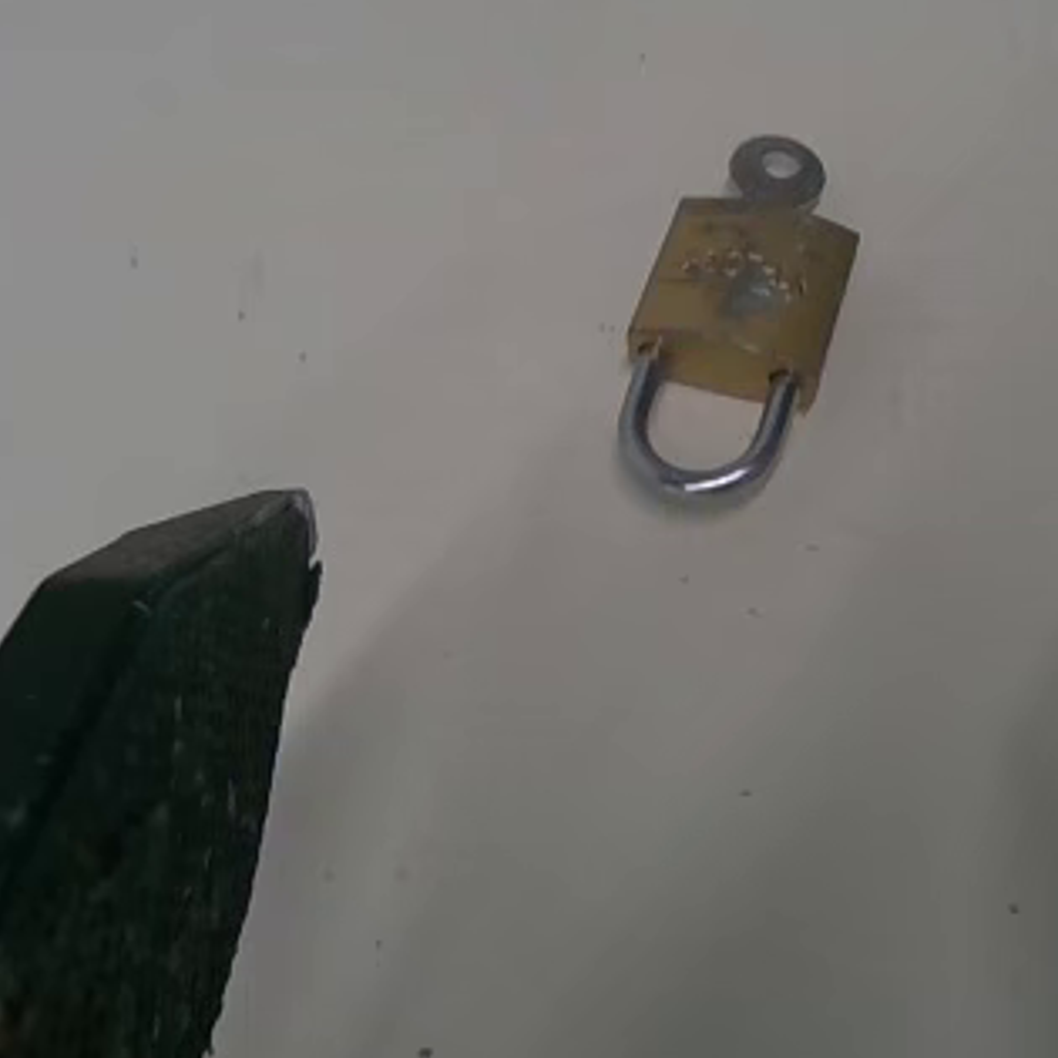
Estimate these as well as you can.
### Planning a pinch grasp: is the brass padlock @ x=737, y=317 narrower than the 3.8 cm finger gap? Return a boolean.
true

